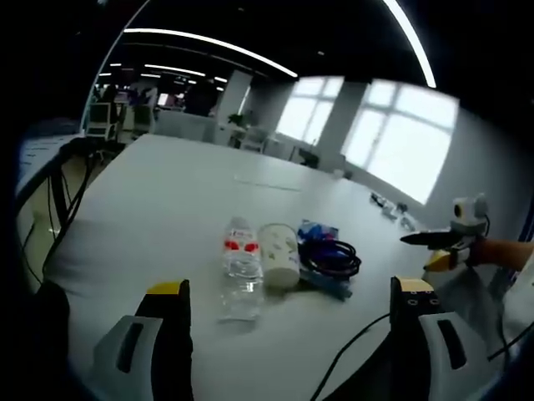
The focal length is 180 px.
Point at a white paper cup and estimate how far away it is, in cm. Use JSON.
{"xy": [279, 255], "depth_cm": 22.4}
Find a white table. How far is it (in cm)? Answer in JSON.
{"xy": [167, 200], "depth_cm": 31.5}
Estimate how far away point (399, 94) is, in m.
1.975
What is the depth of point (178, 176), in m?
0.432
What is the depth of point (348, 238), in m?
0.481
